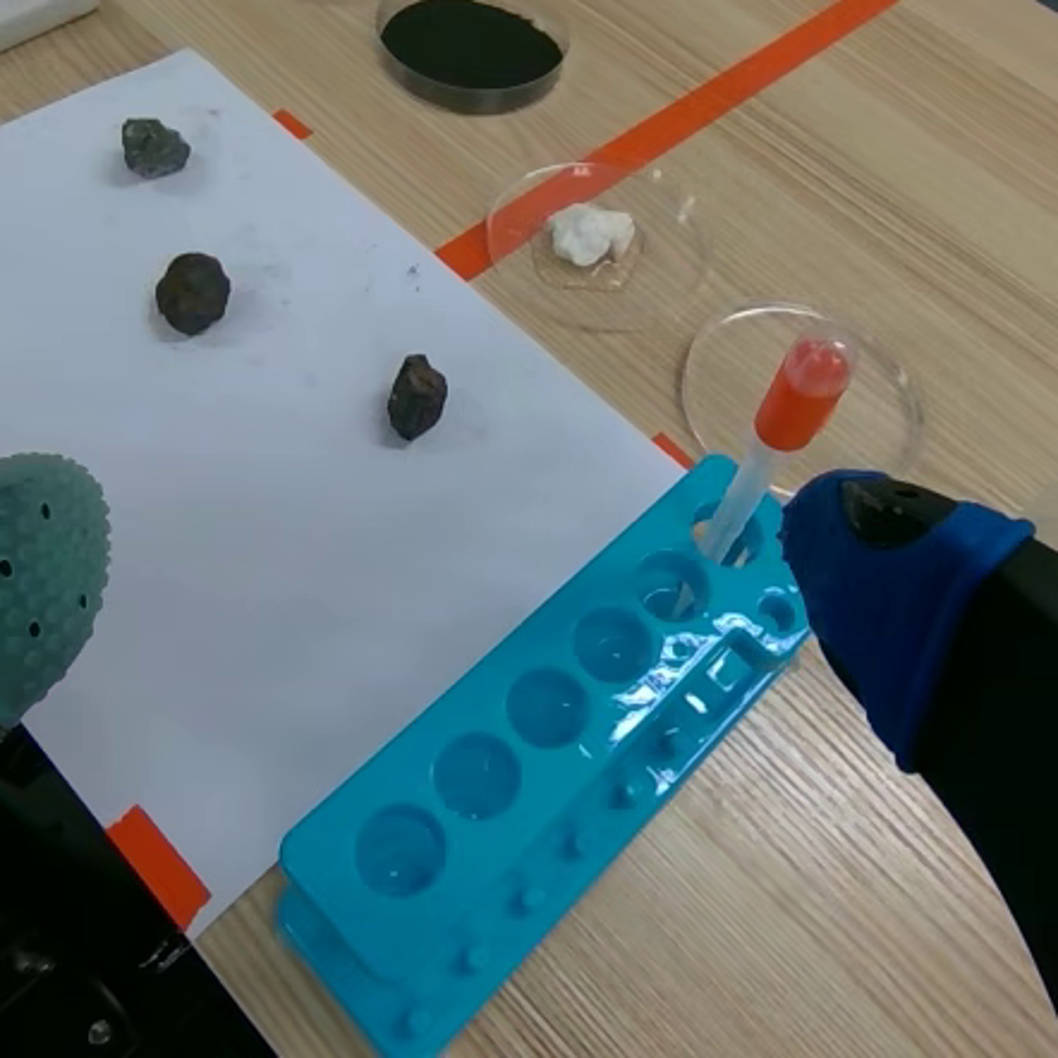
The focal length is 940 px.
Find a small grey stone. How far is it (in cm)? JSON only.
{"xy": [156, 149], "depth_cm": 36.1}
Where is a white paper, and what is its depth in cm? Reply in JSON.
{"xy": [317, 568], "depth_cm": 30.0}
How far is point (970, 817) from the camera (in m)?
0.091
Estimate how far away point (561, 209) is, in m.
0.391
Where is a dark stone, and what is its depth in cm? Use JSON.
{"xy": [417, 398], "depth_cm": 31.4}
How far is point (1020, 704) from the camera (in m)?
0.084
